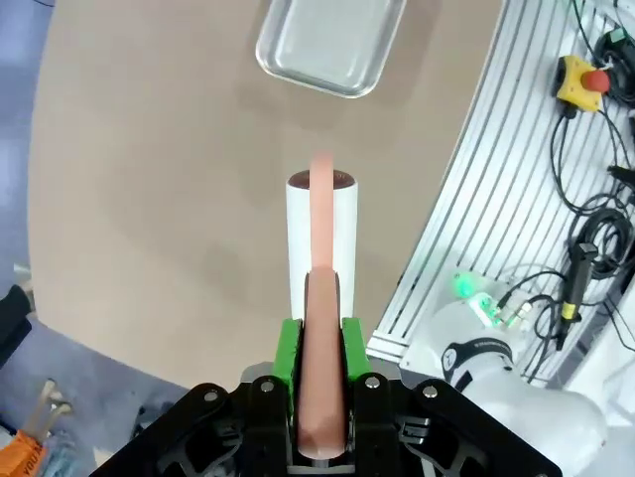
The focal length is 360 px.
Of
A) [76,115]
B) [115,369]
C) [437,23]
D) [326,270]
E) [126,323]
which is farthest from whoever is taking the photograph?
[115,369]

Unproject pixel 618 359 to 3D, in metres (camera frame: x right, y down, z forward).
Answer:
(0.779, 0.297, 0.659)

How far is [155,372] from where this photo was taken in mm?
569

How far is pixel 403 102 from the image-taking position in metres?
0.393

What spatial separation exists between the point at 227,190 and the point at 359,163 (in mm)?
168

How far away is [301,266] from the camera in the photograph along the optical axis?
213 mm

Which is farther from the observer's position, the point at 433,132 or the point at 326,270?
the point at 433,132

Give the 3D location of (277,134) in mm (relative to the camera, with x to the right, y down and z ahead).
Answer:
(-48, -130, 414)

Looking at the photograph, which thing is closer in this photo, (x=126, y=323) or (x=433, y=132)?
(x=433, y=132)

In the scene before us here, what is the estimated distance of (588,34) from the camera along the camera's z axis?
444mm

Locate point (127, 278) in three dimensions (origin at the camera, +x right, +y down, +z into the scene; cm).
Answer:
(-29.2, 5.3, 50.0)

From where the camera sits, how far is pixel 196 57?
37.9 centimetres

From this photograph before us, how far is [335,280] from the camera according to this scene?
0.171m

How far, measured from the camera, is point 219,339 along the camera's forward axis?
0.531m

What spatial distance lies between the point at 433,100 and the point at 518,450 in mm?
396

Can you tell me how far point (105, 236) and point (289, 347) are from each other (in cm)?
46.5

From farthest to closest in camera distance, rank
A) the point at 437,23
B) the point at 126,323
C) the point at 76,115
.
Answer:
the point at 126,323 > the point at 76,115 > the point at 437,23

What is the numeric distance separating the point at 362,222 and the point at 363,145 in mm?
96

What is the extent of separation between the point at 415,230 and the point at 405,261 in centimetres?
4.6

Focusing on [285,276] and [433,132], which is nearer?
[433,132]

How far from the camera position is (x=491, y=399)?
1.393ft

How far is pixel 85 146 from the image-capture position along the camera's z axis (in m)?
0.423

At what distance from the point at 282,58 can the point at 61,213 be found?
0.408 meters
